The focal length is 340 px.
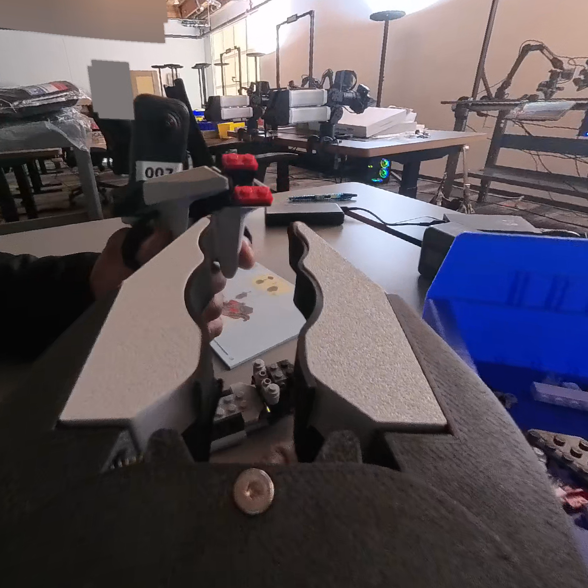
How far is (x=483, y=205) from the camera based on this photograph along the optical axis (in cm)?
357.5

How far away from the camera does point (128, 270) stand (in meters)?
0.223

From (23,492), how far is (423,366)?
0.077 meters

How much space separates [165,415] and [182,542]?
0.080 ft

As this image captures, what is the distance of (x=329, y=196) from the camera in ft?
2.254

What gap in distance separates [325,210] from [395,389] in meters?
0.504

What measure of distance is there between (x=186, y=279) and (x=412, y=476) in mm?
69

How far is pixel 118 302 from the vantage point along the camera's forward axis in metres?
0.086

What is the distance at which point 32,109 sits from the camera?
125.5cm

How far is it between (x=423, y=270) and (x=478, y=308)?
5.29 inches

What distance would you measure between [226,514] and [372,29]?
5.700 meters

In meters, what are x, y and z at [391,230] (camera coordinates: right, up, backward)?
(0.148, 0.105, -0.549)

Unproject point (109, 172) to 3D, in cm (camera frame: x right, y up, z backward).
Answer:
(-208.7, 139.3, -351.4)

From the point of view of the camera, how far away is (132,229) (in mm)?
202

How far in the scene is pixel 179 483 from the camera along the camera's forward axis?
0.053 meters

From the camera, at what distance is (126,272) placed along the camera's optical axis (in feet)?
0.735

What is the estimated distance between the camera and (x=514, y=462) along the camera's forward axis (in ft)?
0.222

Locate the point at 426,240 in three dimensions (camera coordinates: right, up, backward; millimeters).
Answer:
(143, 64, -396)
